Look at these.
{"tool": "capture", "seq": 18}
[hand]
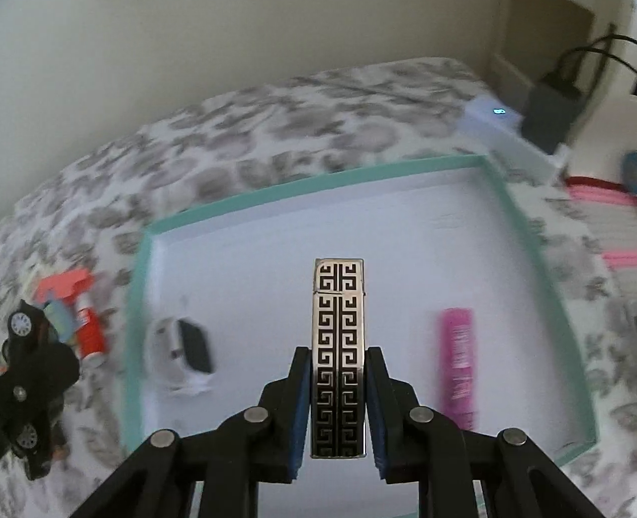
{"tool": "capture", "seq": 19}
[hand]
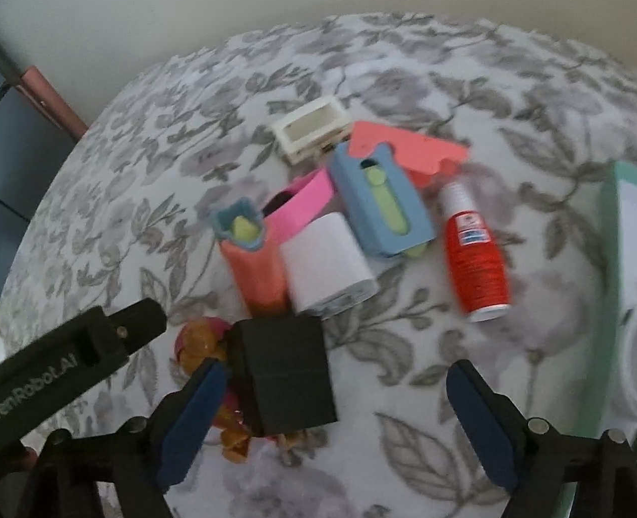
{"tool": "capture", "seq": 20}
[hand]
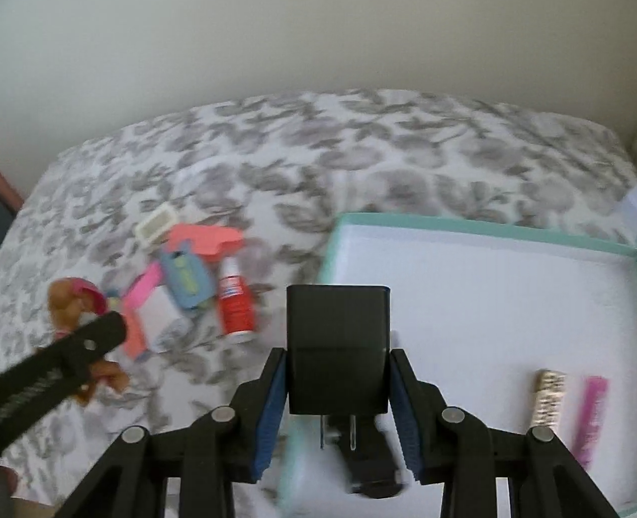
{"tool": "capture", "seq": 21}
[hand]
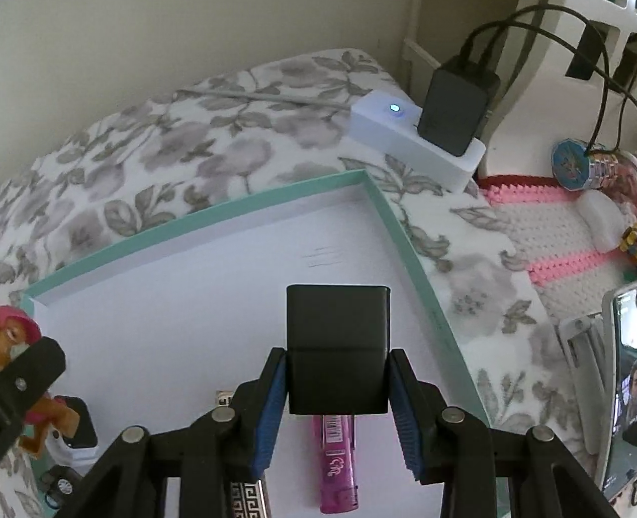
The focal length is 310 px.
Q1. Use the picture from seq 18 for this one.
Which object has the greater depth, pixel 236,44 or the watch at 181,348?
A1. pixel 236,44

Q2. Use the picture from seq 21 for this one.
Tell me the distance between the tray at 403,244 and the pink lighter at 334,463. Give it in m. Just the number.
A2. 0.130

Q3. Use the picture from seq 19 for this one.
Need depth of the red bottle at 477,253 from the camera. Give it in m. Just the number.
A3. 0.132

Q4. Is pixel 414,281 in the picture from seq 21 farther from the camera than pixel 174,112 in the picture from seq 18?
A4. no

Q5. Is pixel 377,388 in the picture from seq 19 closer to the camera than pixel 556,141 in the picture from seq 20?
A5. yes

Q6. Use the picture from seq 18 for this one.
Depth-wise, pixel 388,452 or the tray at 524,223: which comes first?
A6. pixel 388,452

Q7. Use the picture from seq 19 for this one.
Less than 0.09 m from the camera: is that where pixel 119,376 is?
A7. no

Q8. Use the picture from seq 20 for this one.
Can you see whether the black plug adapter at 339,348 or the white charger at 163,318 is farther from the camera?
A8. white charger

